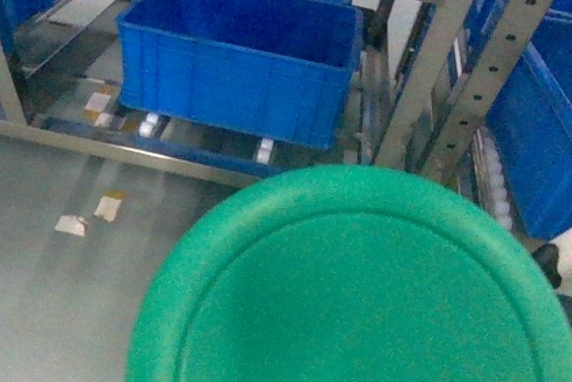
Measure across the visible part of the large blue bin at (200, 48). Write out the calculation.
Physical size: about 41.0 cm
Opposite edges: (120, 31), (349, 81)
Size in the image = sqrt((349 - 120)^2 + (81 - 31)^2) = 234 px
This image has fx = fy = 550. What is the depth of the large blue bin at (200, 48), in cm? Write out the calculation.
Distance = focal length * physical size / size in the image = 550 * 41.0 / 234 = 96.4 cm
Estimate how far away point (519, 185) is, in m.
0.869
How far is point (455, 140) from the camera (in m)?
0.863
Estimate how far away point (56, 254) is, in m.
1.170
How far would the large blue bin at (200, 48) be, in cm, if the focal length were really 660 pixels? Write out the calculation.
Distance = focal length * physical size / size in the image = 660 * 41.0 / 234 = 115.6 cm
